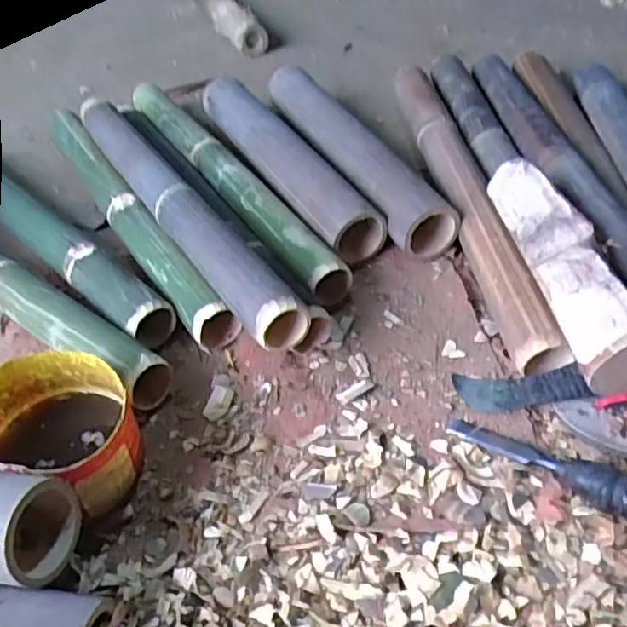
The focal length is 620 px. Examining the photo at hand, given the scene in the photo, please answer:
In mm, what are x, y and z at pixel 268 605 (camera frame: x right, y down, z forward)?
(-35, 231, 488)

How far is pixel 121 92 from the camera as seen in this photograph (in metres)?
1.41

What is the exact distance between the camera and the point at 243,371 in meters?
0.67

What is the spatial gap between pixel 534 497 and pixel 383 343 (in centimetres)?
22.3

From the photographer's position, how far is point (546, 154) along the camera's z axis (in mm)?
758

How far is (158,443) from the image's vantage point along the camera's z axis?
2.034ft

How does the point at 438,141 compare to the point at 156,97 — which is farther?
the point at 156,97

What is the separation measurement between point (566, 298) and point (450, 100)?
48.9cm

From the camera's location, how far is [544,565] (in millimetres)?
503

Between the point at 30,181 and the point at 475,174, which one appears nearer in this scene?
the point at 475,174

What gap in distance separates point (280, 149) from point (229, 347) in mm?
335

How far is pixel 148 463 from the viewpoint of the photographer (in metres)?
0.61

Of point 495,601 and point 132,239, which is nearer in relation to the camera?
point 495,601

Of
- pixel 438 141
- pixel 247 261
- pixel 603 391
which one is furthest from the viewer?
pixel 438 141

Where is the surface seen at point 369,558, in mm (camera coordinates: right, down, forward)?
(47, 206, 518)

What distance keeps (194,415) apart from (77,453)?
118mm

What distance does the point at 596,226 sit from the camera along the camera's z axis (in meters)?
0.61

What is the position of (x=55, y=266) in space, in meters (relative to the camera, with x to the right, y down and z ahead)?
(-0.333, -0.061, 0.795)

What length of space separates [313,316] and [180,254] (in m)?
0.19

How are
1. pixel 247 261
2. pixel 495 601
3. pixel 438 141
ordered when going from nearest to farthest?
1. pixel 495 601
2. pixel 247 261
3. pixel 438 141

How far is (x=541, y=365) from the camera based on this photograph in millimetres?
601

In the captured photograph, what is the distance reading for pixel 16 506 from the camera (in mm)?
445

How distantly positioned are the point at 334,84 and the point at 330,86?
0.01 m
